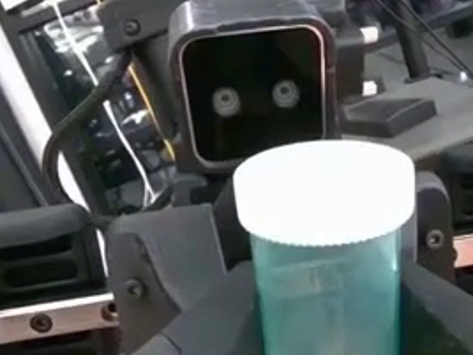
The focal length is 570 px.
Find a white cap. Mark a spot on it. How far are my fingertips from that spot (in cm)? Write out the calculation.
Where the fingertips would meet: pixel (332, 282), depth ≈ 10.9 cm
White cap: pixel (323, 191), depth ≈ 8.8 cm
Forward = object depth - fingertip depth = 8.8 - 10.9 = -2.1 cm
Right of the fingertips ≈ -0.3 cm
Down from the fingertips ≈ -1.7 cm
Distance = sqrt(forward^2 + right^2 + down^2) = sqrt((-2.1)^2 + (-0.3)^2 + (-1.7)^2) = 2.7 cm
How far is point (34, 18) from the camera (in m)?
3.39
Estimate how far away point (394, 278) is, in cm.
8.9
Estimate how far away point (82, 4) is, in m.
3.37
